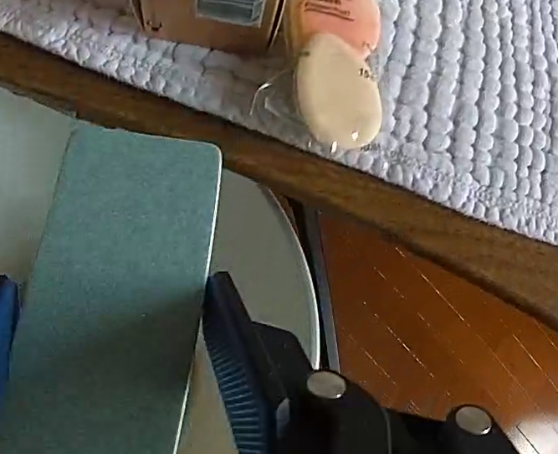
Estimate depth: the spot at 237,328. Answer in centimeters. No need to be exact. I'd say 10cm.
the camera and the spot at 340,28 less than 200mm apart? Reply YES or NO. YES
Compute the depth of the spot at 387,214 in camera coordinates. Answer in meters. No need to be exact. That's 0.17m.
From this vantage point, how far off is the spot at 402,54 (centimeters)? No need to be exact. I'd estimate 19cm.
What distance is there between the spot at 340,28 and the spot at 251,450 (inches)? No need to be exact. My estimate is 5in.
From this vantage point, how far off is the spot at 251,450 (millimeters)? Somewhere near 85mm.
